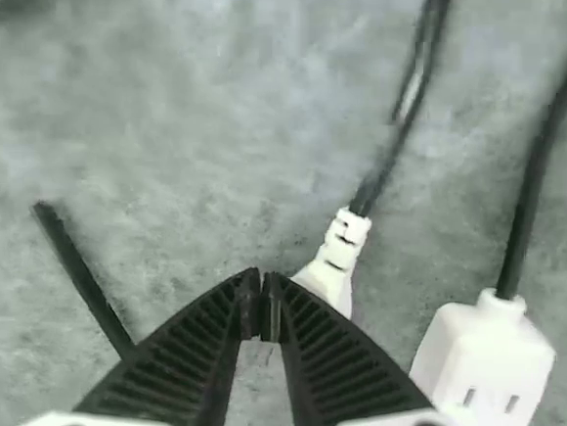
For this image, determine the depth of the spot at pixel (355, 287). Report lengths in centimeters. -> 13.5
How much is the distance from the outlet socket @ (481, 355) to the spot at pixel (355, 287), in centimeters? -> 3.8
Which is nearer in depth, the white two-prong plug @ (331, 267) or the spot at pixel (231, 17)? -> spot at pixel (231, 17)
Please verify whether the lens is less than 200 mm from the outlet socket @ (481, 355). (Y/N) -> Y
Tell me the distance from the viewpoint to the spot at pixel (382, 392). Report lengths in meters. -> 0.088
